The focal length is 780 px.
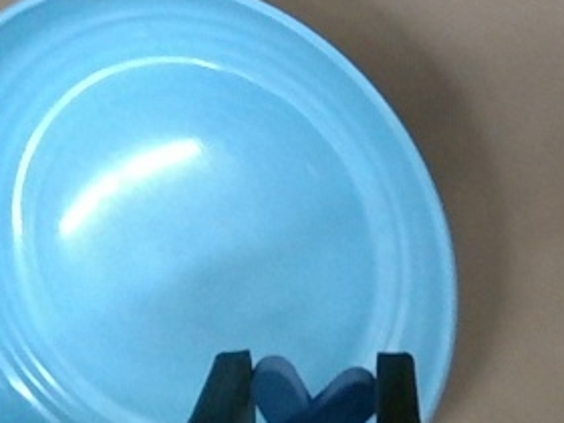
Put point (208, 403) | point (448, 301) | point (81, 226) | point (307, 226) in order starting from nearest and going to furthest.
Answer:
point (208, 403) < point (448, 301) < point (307, 226) < point (81, 226)

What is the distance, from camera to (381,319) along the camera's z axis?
260 millimetres

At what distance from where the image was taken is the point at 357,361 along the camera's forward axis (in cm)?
26.9

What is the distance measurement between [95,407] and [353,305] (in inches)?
4.39

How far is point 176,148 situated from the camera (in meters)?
0.272

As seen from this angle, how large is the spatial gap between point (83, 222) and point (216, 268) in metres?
0.052

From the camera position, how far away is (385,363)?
15.4cm

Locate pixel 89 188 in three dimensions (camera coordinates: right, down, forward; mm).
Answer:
(-68, -9, 288)

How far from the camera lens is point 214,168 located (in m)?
0.270

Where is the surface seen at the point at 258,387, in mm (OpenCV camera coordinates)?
(-4, 34, 161)

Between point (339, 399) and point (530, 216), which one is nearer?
point (339, 399)

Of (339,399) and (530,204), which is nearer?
(339,399)

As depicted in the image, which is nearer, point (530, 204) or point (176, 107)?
point (530, 204)

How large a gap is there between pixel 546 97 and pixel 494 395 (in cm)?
10.4

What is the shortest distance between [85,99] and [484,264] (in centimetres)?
14.8

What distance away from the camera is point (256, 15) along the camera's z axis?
0.757ft

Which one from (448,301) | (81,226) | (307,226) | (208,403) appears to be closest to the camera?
(208,403)

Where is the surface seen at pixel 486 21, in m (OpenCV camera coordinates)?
(0.063, -0.059, 0.232)

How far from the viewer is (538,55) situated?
0.757 feet

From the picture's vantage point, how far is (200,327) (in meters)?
0.290

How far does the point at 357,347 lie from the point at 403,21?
4.32 inches

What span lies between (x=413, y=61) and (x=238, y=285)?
9.9 cm

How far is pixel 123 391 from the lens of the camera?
0.308m
